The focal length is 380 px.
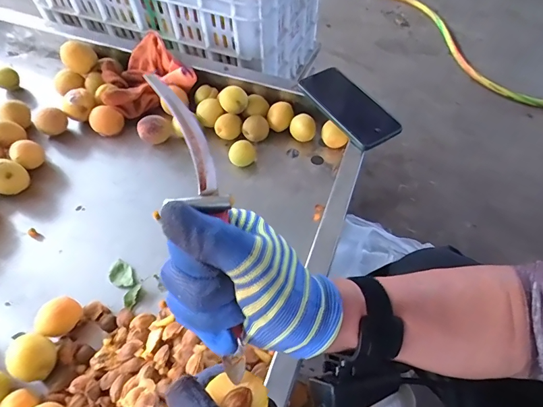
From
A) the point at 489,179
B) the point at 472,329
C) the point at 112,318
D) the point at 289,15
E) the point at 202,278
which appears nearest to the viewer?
the point at 202,278

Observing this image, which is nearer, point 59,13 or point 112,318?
point 112,318

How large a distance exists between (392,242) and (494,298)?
1.675ft

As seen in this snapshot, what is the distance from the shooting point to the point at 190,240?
8.25 inches

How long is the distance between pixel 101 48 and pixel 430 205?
803 mm

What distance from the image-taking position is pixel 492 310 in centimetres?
27.9

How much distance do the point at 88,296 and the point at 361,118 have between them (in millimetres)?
494

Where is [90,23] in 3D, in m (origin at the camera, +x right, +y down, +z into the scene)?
(-0.352, -0.354, 0.779)

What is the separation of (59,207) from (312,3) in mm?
649

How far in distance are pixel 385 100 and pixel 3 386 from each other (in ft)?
3.820

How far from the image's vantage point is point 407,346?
27.2 centimetres

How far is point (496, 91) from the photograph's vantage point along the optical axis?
1.062 metres

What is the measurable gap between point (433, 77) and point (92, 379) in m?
1.196

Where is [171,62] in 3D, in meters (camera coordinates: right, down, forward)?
(-0.159, -0.228, 0.626)

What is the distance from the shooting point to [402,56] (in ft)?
4.061

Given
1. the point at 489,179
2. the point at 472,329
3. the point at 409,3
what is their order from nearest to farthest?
the point at 472,329
the point at 489,179
the point at 409,3

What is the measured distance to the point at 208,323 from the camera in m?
0.236

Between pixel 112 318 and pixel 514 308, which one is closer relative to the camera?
pixel 514 308

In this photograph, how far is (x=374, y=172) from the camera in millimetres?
1032

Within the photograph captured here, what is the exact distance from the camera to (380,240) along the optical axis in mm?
796

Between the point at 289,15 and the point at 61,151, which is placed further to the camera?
the point at 289,15

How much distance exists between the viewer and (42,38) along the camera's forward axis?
71.7 centimetres

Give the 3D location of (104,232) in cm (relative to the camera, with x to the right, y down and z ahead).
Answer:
(-25.7, 4.5, 61.3)
